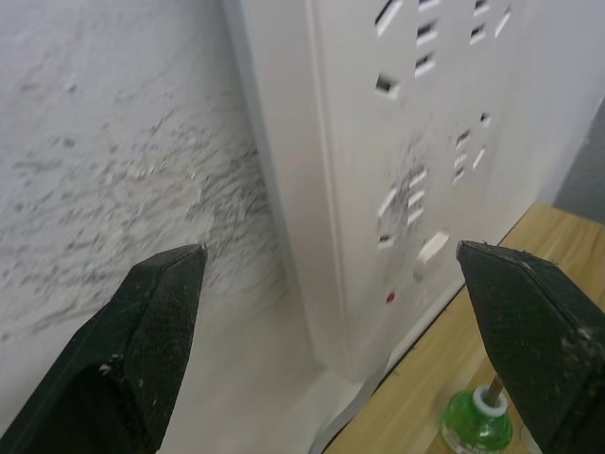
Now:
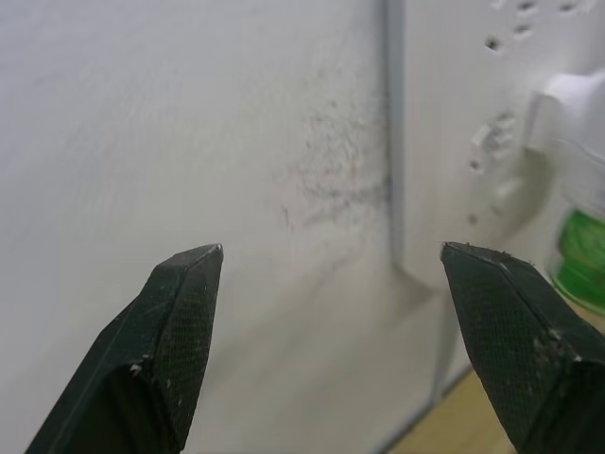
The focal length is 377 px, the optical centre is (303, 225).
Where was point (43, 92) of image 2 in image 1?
out of view
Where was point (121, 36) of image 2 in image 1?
out of view
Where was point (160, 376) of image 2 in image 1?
on the gripper
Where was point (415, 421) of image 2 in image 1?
out of view
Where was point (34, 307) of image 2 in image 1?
out of view
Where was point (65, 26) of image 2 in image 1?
out of view
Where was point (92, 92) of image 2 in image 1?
out of view
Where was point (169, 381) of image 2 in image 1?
on the gripper
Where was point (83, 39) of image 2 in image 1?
out of view
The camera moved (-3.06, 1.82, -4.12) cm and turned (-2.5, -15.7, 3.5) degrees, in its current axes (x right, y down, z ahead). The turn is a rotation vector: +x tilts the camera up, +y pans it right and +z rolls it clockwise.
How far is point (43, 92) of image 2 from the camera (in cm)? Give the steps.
Same point in image 1: out of view, so can't triangulate
Depth ≈ 8.7 cm
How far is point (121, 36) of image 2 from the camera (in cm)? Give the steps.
Same point in image 1: out of view, so can't triangulate
Depth ≈ 9.1 cm
